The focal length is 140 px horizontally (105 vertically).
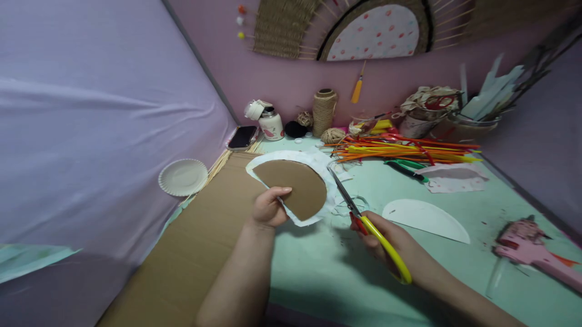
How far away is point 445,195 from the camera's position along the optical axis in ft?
1.086

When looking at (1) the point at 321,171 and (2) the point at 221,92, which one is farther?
(2) the point at 221,92

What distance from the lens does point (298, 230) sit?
1.026ft

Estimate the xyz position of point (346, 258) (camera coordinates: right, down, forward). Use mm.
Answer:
(117, 237, 269)

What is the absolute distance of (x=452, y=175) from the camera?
0.344m

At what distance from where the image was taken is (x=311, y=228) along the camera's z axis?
313 millimetres

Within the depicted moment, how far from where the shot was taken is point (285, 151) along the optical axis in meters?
0.254

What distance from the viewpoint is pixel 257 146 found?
0.559 m

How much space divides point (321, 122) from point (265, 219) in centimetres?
41.4

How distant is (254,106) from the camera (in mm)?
454

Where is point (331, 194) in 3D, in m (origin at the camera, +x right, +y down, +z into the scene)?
(0.074, 0.064, 0.222)

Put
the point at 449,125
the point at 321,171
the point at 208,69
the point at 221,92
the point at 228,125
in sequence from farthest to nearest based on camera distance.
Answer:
the point at 228,125, the point at 221,92, the point at 208,69, the point at 449,125, the point at 321,171

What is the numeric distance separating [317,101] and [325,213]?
389 mm

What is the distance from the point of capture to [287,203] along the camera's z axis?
24.3cm

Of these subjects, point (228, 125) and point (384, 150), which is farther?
point (228, 125)

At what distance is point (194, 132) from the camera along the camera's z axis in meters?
0.417

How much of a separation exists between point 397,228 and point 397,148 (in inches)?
12.02

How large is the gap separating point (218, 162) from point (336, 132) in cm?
42.3

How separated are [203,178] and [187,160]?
90 mm

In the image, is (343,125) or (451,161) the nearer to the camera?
(451,161)

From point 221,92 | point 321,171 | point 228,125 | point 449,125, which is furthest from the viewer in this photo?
point 228,125

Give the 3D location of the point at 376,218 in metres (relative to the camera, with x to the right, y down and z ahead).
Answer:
(0.139, 0.110, 0.216)

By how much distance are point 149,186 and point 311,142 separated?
47.8 centimetres
